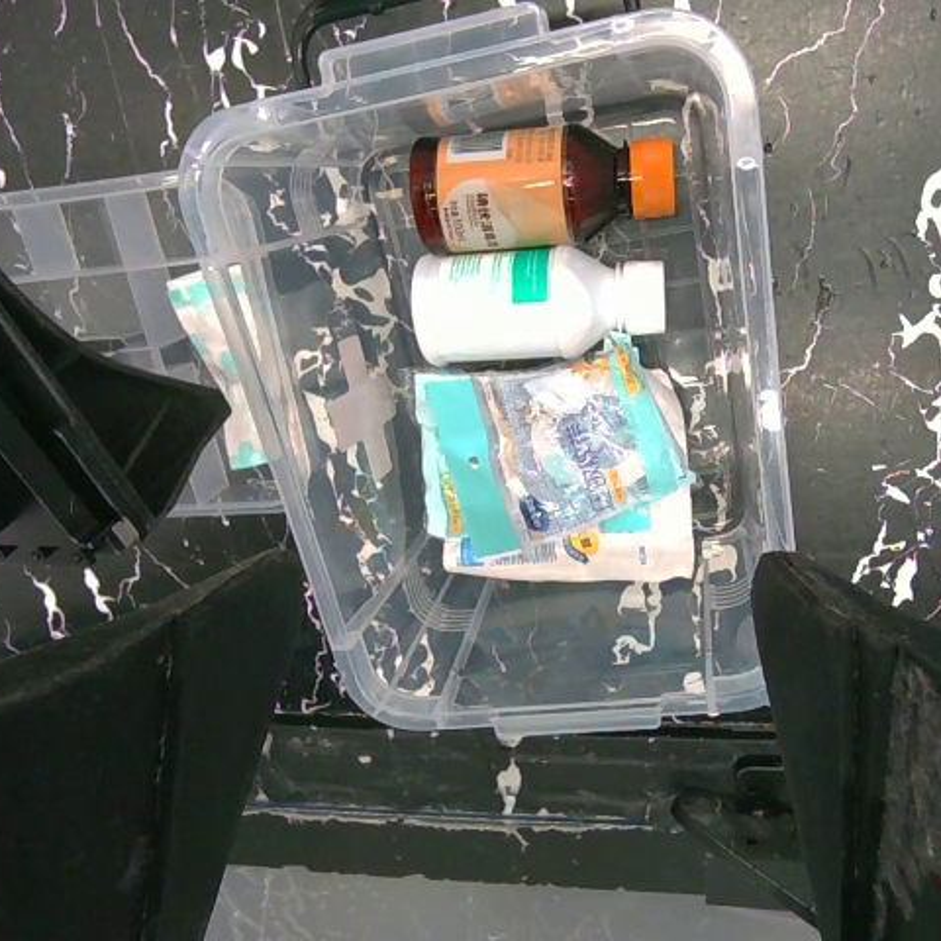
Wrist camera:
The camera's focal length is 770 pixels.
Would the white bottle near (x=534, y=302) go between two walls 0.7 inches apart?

nope

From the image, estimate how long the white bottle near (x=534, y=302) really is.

approximately 3.9 inches

